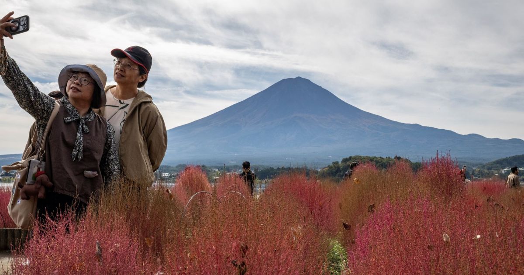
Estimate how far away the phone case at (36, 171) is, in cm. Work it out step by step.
Edges: (35, 159), (32, 184)
Real span ≈ 16.1 cm
Span in the image = sqrt((35 - 32)^2 + (184 - 159)^2) = 25 px
Focal length ≈ 430 px
Distance = focal length * real span / span in the image = 430 * 16.1 / 25 = 276.9 cm
